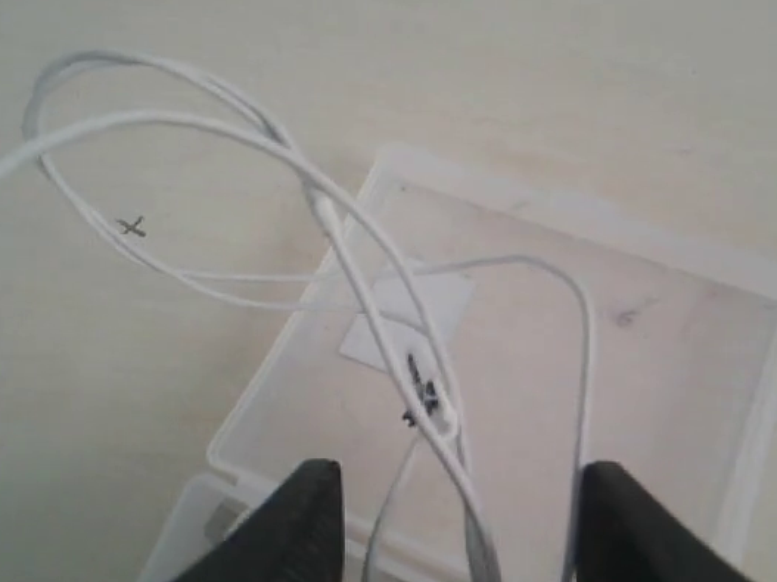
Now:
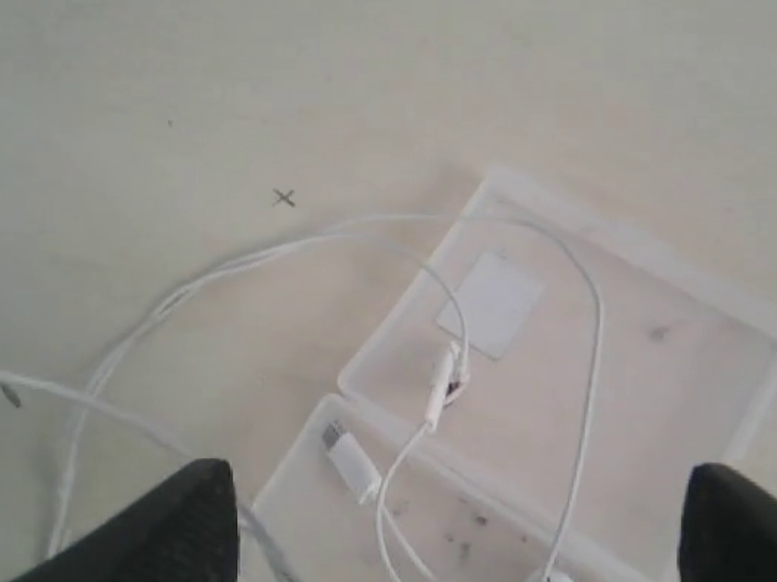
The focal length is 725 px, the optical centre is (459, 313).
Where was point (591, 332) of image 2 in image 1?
[540, 330]
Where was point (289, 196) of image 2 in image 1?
[137, 225]
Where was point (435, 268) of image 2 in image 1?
[328, 282]
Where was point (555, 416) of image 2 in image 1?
[509, 448]
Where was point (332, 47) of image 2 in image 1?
[172, 38]
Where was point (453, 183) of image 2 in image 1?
[339, 174]
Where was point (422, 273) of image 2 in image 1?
[309, 291]
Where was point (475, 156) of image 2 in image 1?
[363, 138]
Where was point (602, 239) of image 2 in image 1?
[535, 212]
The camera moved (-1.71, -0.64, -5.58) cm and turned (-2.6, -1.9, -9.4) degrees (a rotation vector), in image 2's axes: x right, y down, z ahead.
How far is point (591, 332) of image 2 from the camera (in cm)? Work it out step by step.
Same point in image 1: (540, 330)
Lens distortion: small
With the camera's turn undone = (540, 330) rotated by (2.6, 1.9, 9.4) degrees = (563, 312)
Disparity in x = 563 - 591 = -28 px
Pixels from centre = 563 - 459 = 104 px
Depth = (focal length * move right - pixels from centre * move ahead) / disparity = (725 * (-1.71) - 104 * (-5.58)) / (-28) = (-1239.75 - (-580.32)) / (-28) = -659.43 / (-28) = 23.6 cm
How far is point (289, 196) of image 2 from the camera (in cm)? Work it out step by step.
Same point in image 1: (137, 225)
Lens distortion: small
With the camera's turn undone = (137, 225) rotated by (2.6, 1.9, 9.4) degrees = (184, 144)
Disparity in x = 184 - 289 = -105 px
Pixels from centre = 184 - 459 = -275 px
Depth = (focal length * move right - pixels from centre * move ahead) / disparity = (725 * (-1.71) - (-275) * (-5.58)) / (-105) = (-1239.75 - 1534.5) / (-105) = -2774.25 / (-105) = 26.4 cm
